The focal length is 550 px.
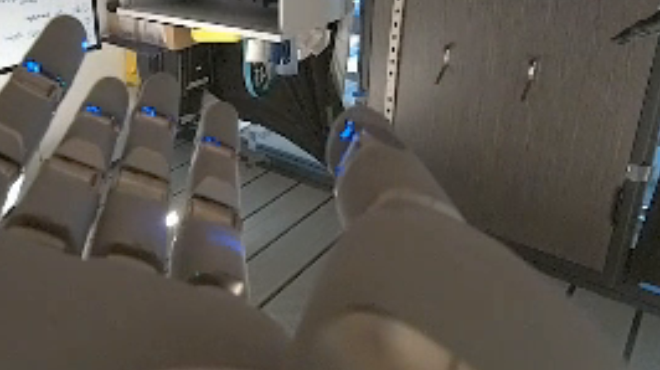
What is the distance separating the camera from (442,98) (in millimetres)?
2161

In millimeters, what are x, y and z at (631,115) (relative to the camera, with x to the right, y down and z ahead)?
(908, -211, 1884)

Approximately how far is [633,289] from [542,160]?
1.626ft

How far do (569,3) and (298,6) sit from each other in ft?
2.797

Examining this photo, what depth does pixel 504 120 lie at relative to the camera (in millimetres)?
2079

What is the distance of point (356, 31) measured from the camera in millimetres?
2233

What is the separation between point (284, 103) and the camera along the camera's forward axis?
7.770 ft

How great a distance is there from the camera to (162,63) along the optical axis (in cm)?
239.2

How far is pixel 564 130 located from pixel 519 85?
0.193 meters

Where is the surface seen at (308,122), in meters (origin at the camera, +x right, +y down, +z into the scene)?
(-0.105, -0.253, 2.386)

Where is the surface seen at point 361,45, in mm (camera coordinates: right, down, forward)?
(112, -526, 2245)

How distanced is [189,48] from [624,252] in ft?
5.823

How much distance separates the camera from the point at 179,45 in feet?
7.490

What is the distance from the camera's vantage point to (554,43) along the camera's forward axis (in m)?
1.906

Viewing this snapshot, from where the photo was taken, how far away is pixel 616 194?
78.41 inches

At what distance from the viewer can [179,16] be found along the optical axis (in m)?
2.165
